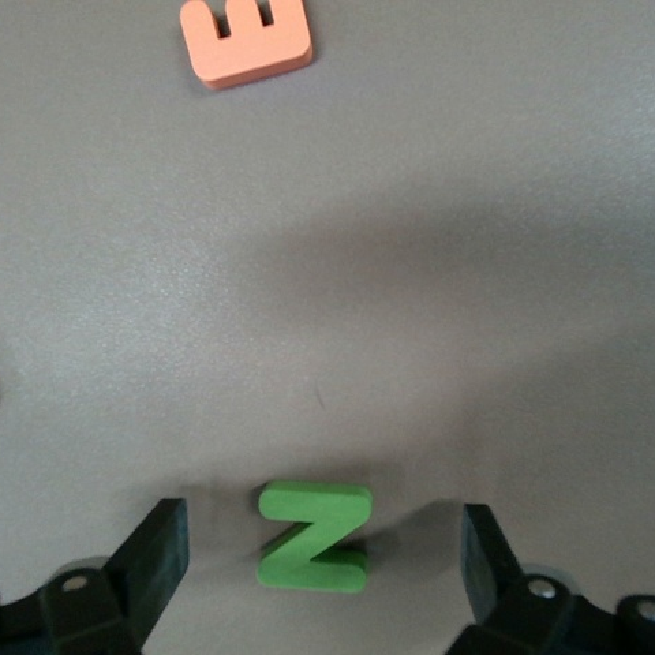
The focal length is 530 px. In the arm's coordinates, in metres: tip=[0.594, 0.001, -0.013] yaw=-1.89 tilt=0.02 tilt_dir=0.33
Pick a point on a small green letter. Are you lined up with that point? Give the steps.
Small green letter: at (303, 560)
Where the gripper would land: (324, 533)
Gap right in the image ≈ -0.005 m
Gap up in the image ≈ -0.001 m
Image right, in the arm's axes = (cos(yaw), sin(yaw)) = (cos(-1.89), sin(-1.89)) = (-0.314, -0.949)
Image up, in the arm's axes = (-sin(yaw), cos(yaw)) = (0.949, -0.314)
Move = gap right · image right + gap up · image up = -0.005 · (-0.314, -0.949) + (-0.001) · (0.949, -0.314) = (0.001, 0.005) m
Goal = tip + move = (0.594, 0.001) + (0.001, 0.005) = (0.595, 0.006) m
Distance to move = √(0.001² + 0.005²) = 0.005 m
Lined up (within 0.02 m)? 0.005 < 0.02, so yes
